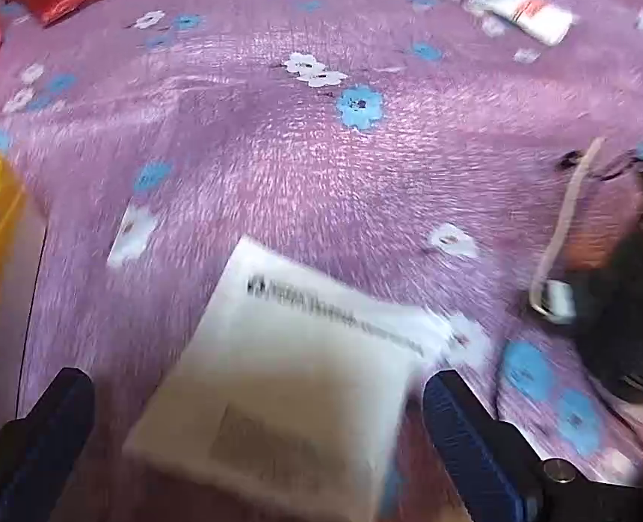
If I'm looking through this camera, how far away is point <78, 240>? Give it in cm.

It's about 16.5cm away.

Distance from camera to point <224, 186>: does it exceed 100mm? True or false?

true

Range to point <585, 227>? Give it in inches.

Estimated at 6.7in.

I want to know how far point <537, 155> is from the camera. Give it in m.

0.195m from the camera.

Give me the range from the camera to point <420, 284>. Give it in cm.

Close to 15.2cm.

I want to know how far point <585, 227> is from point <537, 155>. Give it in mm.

I get 44mm.

